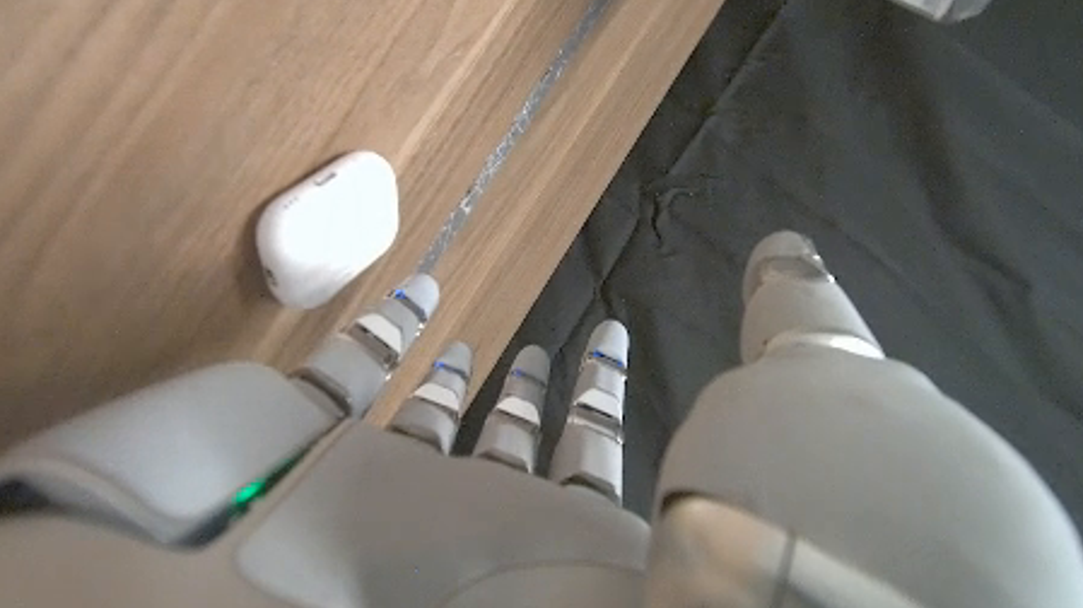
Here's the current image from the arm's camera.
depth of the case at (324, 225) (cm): 20
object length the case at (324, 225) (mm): 60
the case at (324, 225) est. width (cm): 4
